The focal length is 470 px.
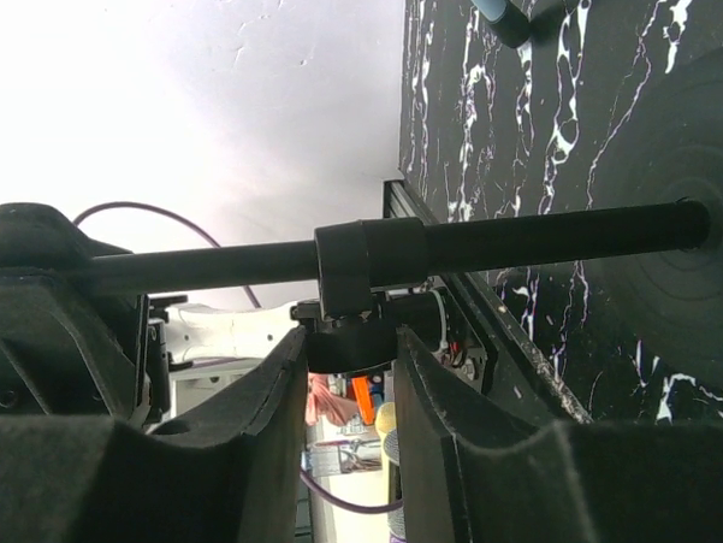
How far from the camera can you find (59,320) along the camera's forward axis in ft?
0.402

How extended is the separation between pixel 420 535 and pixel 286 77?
0.644 metres

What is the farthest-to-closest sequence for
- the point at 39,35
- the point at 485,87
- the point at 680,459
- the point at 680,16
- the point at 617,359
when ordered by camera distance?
the point at 39,35 → the point at 485,87 → the point at 617,359 → the point at 680,16 → the point at 680,459

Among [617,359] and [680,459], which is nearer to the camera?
[680,459]

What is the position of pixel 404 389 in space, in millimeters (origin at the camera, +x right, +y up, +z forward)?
(10, -26, 104)

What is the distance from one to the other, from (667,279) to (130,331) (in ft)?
0.693

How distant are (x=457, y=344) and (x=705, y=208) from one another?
0.300m

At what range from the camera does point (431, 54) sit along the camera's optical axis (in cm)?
48.8

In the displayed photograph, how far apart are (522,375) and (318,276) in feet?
0.847

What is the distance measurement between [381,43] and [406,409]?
0.625 m

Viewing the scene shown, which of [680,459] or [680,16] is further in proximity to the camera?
[680,16]

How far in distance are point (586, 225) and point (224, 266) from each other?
11.0 cm

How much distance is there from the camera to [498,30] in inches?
11.34

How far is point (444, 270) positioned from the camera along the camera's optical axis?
141 millimetres

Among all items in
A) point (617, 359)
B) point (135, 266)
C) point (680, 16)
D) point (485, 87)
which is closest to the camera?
point (135, 266)

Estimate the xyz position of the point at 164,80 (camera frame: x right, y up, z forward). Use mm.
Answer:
(-258, 249, 612)

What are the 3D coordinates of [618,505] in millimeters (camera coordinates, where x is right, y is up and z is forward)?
(17, -15, 30)

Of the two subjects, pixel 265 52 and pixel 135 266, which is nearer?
pixel 135 266

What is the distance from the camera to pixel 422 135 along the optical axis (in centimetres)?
53.8

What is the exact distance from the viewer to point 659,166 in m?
0.198

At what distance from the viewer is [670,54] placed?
0.189 m

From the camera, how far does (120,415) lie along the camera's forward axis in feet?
0.527

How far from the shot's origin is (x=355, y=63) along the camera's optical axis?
0.636 meters
